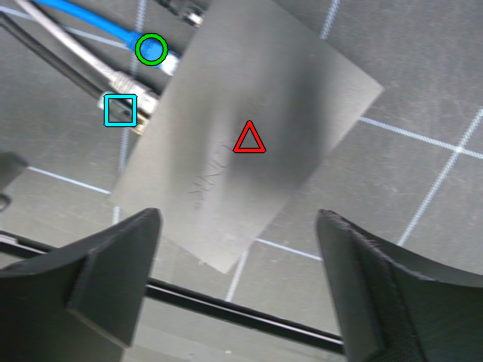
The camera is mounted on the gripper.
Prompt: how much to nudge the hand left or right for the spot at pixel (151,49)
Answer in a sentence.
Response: Laterally, the spot at pixel (151,49) lies away from the gripper tips by 2.0 inches to the left.

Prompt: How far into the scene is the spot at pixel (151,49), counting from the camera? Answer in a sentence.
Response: The depth at the spot at pixel (151,49) is 6.7 inches.

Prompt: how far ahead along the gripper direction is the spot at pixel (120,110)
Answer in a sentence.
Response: Moving straight along its axis, the tool tip reaches the level of the spot at pixel (120,110) after 2.7 inches.

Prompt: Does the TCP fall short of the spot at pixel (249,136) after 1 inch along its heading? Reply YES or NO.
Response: YES

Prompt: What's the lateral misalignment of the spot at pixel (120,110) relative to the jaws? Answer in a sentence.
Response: To line the gripper up with the spot at pixel (120,110), it needs to move 2.9 inches to the left.

